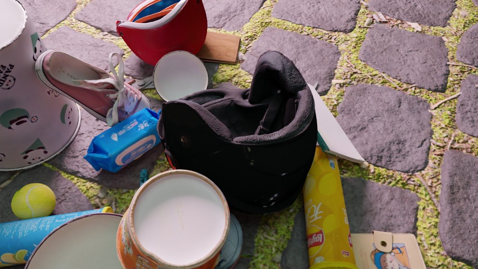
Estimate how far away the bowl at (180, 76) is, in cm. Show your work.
Edge pixels: (153, 76), (208, 76)
Actual size: about 12.1 cm
Size in the image = 208 - 153 = 55 px
Focal length: about 340 px
Distance from the camera = focal length * actual size / size in the image = 340 * 12.1 / 55 = 74.8 cm
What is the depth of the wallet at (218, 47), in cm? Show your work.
Edge pixels: (196, 54), (237, 59)
Actual size: about 10.5 cm
Size in the image = sqrt((237 - 196)^2 + (59 - 54)^2) = 41 px
Distance from the camera = focal length * actual size / size in the image = 340 * 10.5 / 41 = 87.1 cm
